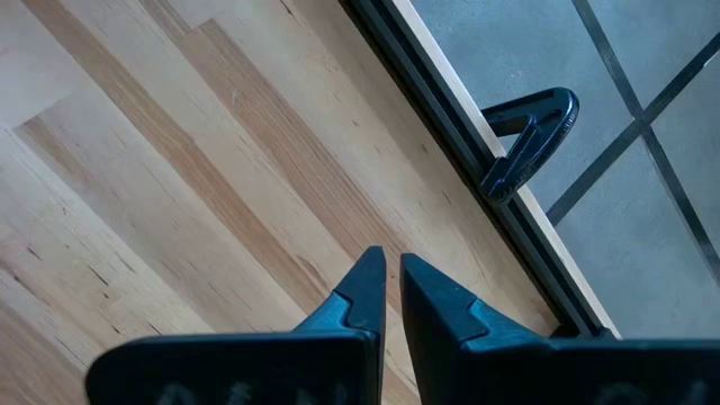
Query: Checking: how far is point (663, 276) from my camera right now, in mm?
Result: Approximately 1650 millimeters.
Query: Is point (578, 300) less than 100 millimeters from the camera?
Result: no
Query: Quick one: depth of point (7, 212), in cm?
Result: Approximately 17.7 centimeters.
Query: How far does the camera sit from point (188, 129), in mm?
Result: Looks like 203 millimeters.
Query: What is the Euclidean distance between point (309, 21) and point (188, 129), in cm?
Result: My estimate is 9.8 centimeters.
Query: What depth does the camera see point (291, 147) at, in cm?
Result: The camera is 22.3 centimeters from point (291, 147).
